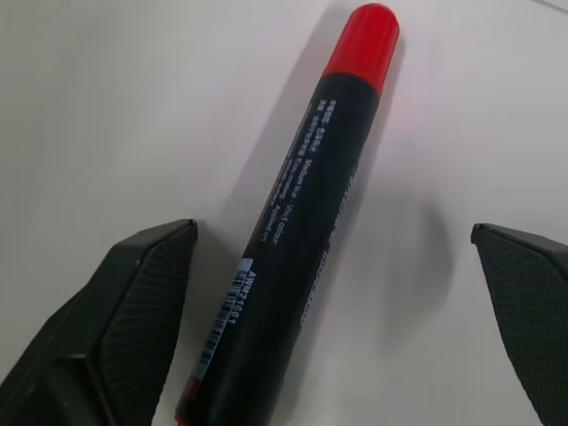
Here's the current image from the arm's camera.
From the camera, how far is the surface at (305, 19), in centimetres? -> 13.3
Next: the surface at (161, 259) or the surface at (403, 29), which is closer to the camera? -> surface at (161, 259)
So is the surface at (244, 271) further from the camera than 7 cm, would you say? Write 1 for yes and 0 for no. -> 1
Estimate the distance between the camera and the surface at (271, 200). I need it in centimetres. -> 9.6
